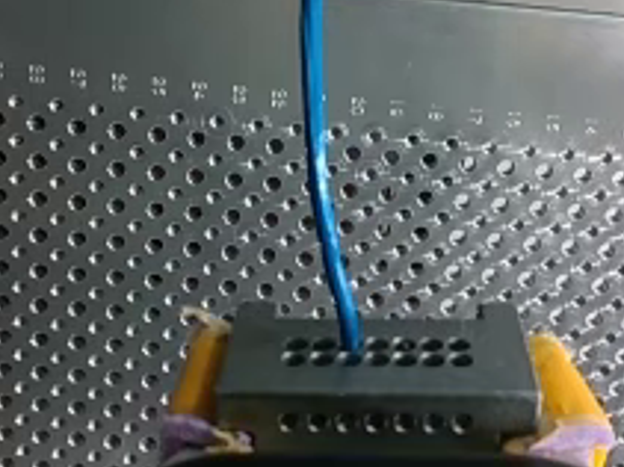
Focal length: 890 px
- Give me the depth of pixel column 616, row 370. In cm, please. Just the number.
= 48.6
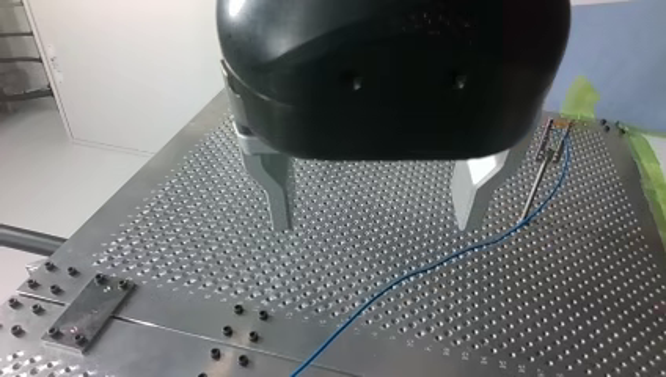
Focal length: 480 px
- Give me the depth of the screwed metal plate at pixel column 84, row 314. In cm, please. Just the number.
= 52.4
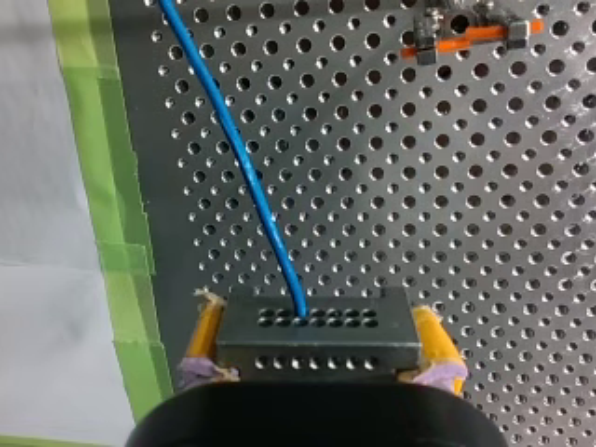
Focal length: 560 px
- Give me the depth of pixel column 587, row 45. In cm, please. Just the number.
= 30.3
